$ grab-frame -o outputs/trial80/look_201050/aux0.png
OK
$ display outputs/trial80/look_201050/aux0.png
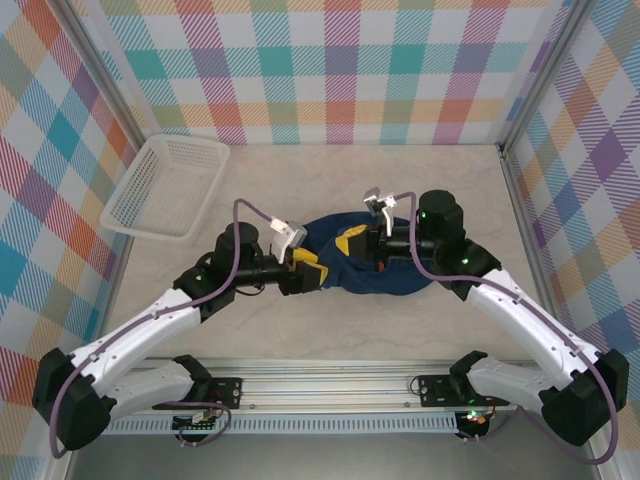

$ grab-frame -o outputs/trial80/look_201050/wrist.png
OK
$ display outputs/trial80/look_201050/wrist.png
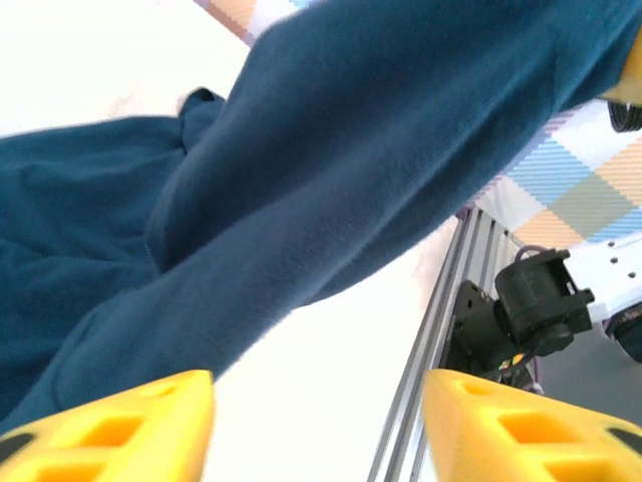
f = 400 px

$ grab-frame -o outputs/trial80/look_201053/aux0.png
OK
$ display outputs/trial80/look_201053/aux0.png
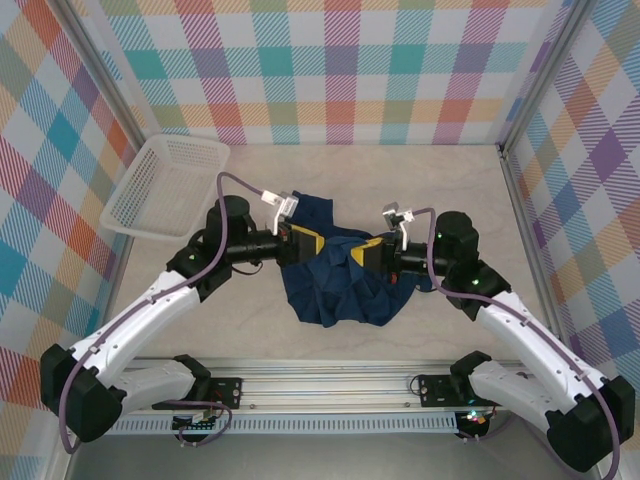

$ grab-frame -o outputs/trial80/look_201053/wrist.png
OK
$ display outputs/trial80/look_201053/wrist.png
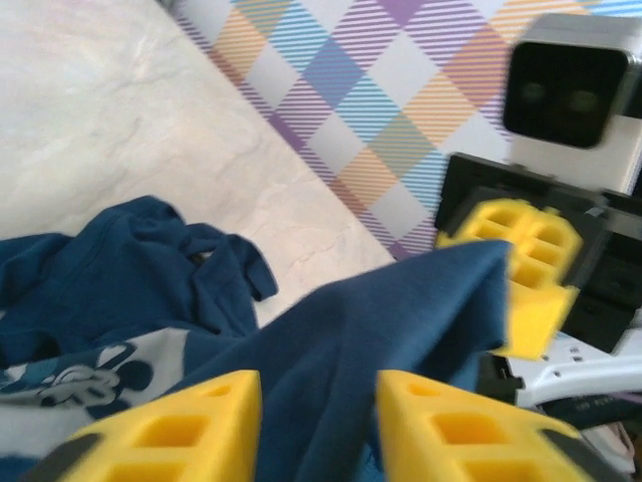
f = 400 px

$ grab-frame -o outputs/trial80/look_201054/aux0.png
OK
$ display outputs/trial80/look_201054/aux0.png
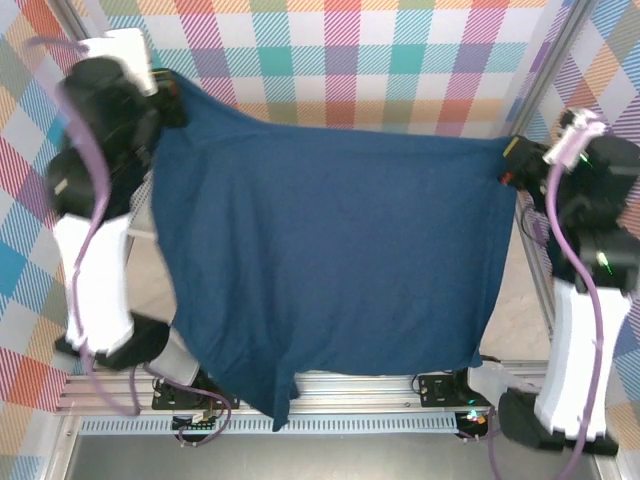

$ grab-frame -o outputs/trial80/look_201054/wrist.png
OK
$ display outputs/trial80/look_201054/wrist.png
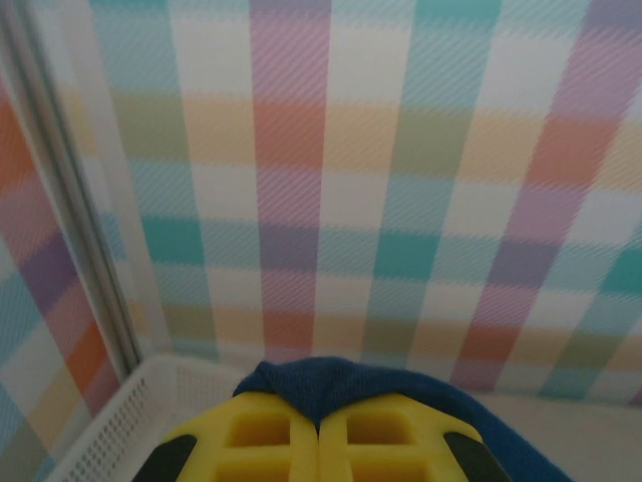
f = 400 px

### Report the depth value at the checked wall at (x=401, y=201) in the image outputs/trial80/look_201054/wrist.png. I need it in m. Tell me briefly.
Approximately 0.533 meters.

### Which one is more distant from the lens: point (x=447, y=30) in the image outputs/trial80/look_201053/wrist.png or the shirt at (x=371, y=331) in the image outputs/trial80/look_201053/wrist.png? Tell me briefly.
That's point (x=447, y=30) in the image outputs/trial80/look_201053/wrist.png.

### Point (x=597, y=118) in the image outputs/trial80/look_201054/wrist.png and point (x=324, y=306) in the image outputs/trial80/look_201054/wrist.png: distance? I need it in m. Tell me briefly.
0.447 meters

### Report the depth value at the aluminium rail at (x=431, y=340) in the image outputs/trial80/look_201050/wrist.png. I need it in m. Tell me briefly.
Around 0.452 meters.

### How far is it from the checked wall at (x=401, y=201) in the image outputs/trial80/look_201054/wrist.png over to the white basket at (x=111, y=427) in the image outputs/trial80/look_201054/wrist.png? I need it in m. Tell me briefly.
Looks like 0.533 meters.

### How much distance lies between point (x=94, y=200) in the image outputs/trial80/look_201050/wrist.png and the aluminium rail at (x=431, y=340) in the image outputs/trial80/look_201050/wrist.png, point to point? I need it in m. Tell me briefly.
0.374 meters

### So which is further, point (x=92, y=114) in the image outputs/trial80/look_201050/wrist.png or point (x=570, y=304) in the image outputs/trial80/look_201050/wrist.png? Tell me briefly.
Point (x=92, y=114) in the image outputs/trial80/look_201050/wrist.png is deeper.

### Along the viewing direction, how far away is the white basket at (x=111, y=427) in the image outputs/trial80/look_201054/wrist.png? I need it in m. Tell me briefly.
Maybe 0.576 meters.

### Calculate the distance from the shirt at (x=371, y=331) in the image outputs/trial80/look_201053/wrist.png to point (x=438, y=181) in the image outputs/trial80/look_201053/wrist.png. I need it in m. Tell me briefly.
About 0.638 meters, straight-line.

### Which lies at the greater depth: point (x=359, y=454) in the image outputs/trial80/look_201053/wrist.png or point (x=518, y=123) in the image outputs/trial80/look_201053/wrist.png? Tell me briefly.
It's point (x=518, y=123) in the image outputs/trial80/look_201053/wrist.png.

